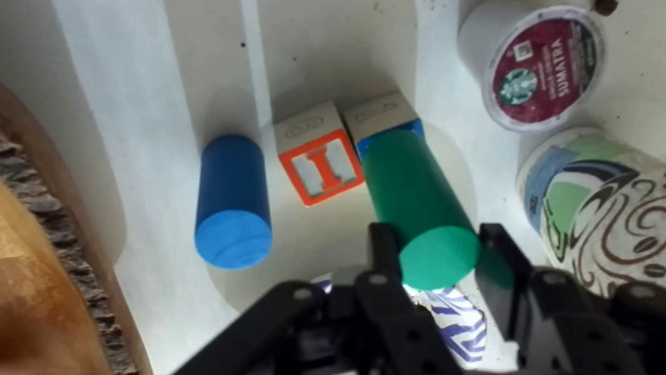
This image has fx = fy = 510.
depth from camera for the spot at pixel (665, 302)
Answer in centimetres.
=> 11.4
How much further away from here is the spot at pixel (57, 104) than the spot at pixel (494, 274)? Answer in centimetres.
=> 6.5
Depth of the spot at pixel (40, 31) from the viewer? Answer in centimetres.
=> 20.0
Between the spot at pixel (261, 347) and the spot at pixel (123, 182), which is at greater depth?
=> spot at pixel (123, 182)
